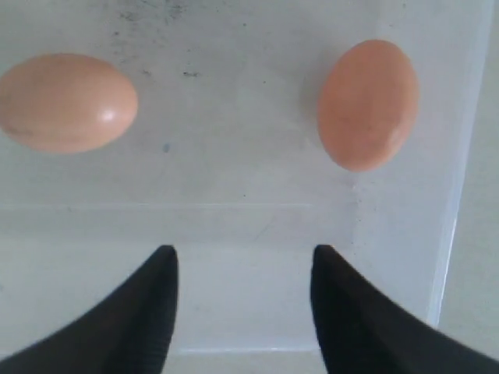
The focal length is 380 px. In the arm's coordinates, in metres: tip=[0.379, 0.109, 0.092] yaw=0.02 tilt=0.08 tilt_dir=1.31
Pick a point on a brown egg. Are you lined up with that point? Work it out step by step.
Brown egg: at (68, 103)
Going straight down, the gripper lands at: (241, 182)
Gap right in the picture: about -0.066 m
Gap up in the picture: about 0.046 m
Picture right, in the arm's axes = (cos(yaw), sin(yaw)) = (cos(0.02), sin(0.02)) = (1.000, 0.020)
Picture up, in the arm's axes = (-sin(yaw), cos(yaw)) = (-0.020, 1.000)
Move = gap right * picture right + gap up * picture up = -0.066 * (1.000, 0.020) + 0.046 * (-0.020, 1.000) = (-0.067, 0.045) m
Target = tip + move = (0.379, 0.109) + (-0.067, 0.045) = (0.312, 0.154) m
Distance to move = sqrt((-0.067)^2 + 0.045^2) = 0.081 m
Lined up (within 0.02 m)? 0.081 >= 0.02, so no
